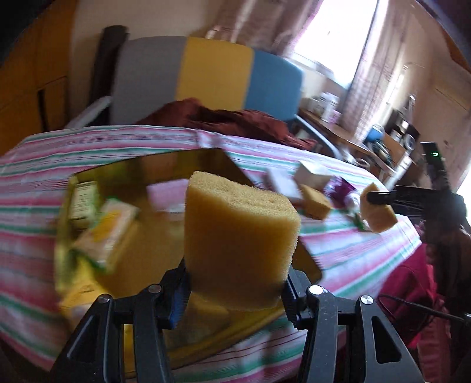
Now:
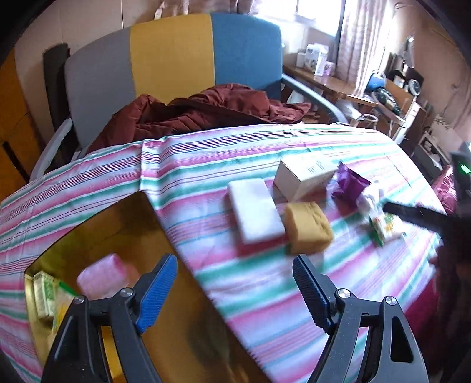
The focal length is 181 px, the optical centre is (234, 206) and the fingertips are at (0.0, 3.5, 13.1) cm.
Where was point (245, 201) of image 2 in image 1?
[277, 178]
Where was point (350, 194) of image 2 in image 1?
[341, 194]
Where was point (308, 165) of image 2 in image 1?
[315, 168]
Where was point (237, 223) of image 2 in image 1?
[272, 189]
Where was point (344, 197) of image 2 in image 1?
[336, 198]
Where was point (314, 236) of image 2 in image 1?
[321, 203]
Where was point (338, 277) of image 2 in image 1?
[335, 237]
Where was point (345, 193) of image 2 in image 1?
[338, 195]
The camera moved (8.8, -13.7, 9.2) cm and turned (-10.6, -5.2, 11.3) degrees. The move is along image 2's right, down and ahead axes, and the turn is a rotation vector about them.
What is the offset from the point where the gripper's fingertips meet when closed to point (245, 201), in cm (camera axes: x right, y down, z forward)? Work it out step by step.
Same point in image 1: (277, 178)
Lens distortion: small
Corrected for the turn = (277, 178) rotated by (10.6, 5.2, -11.3) degrees = (287, 131)
Parallax in y = 131 - 201 = -70 px
Pixels from centre = 131 - 206 = -75 px
Depth = (focal length · move down - pixels from centre · move ahead) / parallax = (181 · (-13.7) - (-75) · 9.2) / (-70) = (-2479.7 - (-690)) / (-70) = -1789.7 / (-70) = 25.6 cm
Right of the camera = (x - centre x) · depth / focal length = (245 - 234) · 25.6 / 181 = 1.6 cm
Down from the camera = (y - centre y) · depth / focal length = (201 - 206) · 25.6 / 181 = -0.7 cm
From the fingertips = (right, down, depth) - fingertips = (1.6, -0.7, 25.6) - (0.0, 3.5, 13.1) = (1.6, -4.2, 12.5) cm
Is that point where the fingertips would close? no
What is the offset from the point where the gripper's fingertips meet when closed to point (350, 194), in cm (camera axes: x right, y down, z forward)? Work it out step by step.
Same point in image 1: (341, 194)
Lens distortion: too large to triangulate
Depth by eye ≈ 26.9 cm
Right of the camera ≈ 20.2 cm
Down from the camera ≈ -2.0 cm
From the fingertips = (right, down, depth) - fingertips = (20.2, -2.0, 26.9) - (0.0, 3.5, 13.1) = (20.2, -5.5, 13.8) cm
Is that point where the fingertips would close? no
